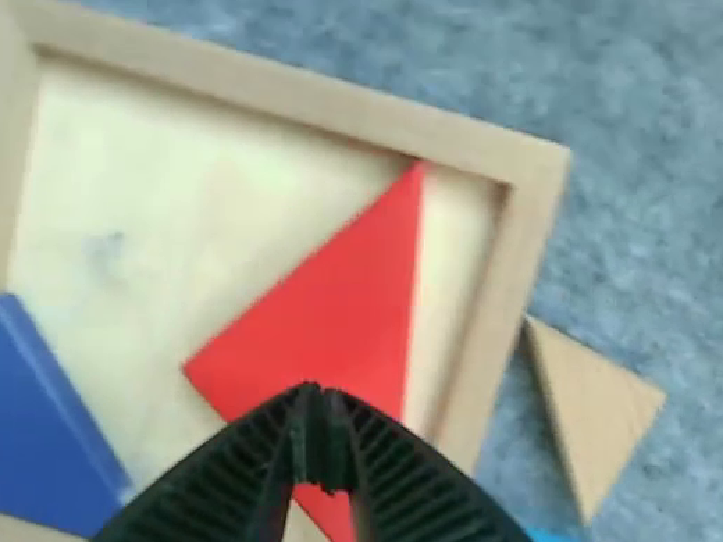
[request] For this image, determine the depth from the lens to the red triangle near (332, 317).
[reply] 13.1 cm, roughly.
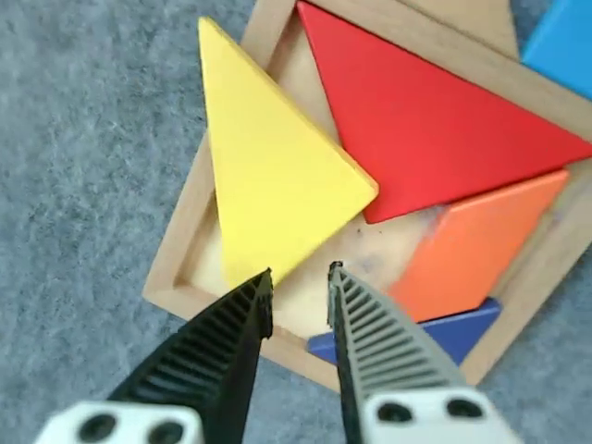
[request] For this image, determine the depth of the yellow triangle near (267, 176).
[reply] 12.1 cm, roughly.
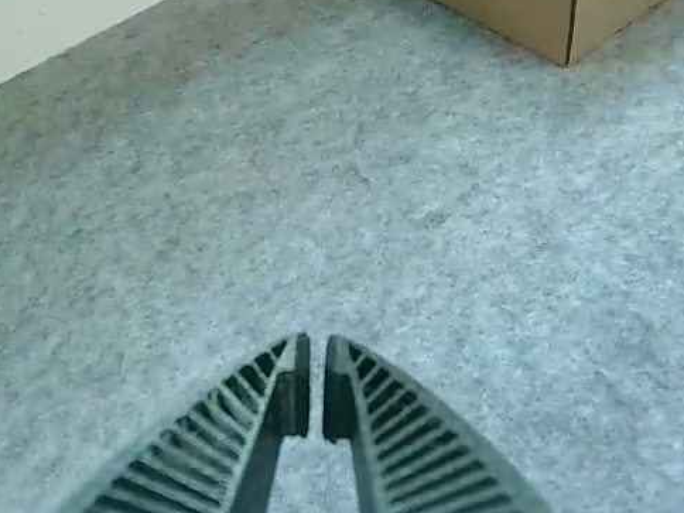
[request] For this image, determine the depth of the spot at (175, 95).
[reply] 34.7 cm, roughly.
